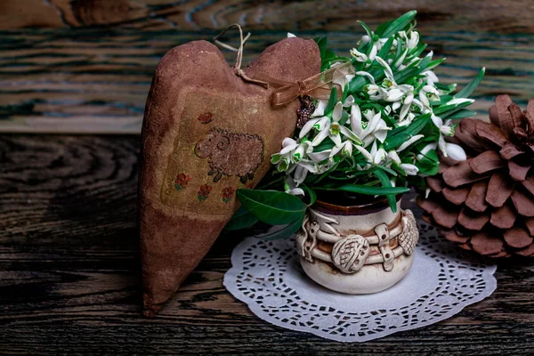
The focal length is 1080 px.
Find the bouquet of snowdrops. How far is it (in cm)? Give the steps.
Pixel: (364, 130)
Endpoints: (227, 228), (442, 60)
Size in pixels = sqrt((442 - 227)^2 + (228 - 60)^2) = 273 px
True size ≈ 15.4 cm
Distance from the camera = focal length * true size / size in pixels = 1080 * 15.4 / 273 = 60.9 cm
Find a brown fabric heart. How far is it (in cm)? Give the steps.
Pixel: (206, 152)
Endpoints: (144, 312), (283, 40)
Size in pixels = sqrt((283 - 144)^2 + (312 - 40)^2) = 305 px
True size ≈ 16.8 cm
Distance from the camera = focal length * true size / size in pixels = 1080 * 16.8 / 305 = 59.5 cm
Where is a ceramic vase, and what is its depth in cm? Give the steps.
Pixel: (357, 246)
Endpoints: (296, 247), (416, 242)
Size in pixels = sqrt((416 - 296)^2 + (247 - 242)^2) = 120 px
True size ≈ 6.9 cm
Distance from the camera = focal length * true size / size in pixels = 1080 * 6.9 / 120 = 62.1 cm
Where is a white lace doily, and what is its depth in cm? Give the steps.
Pixel: (358, 313)
Endpoints: (230, 289), (494, 289)
Size in pixels = 494 - 230 = 264 px
True size ≈ 15.5 cm
Distance from the camera = focal length * true size / size in pixels = 1080 * 15.5 / 264 = 63.4 cm
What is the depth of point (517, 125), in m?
0.64
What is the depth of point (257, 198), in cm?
59.8
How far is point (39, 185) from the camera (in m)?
0.82
